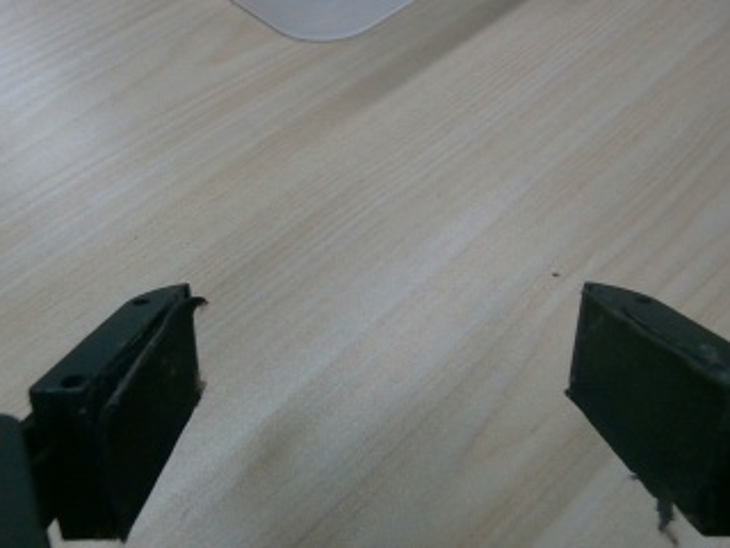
nearer the camera, the spot at column 345, row 327 or the spot at column 110, row 110 ... spot at column 345, row 327
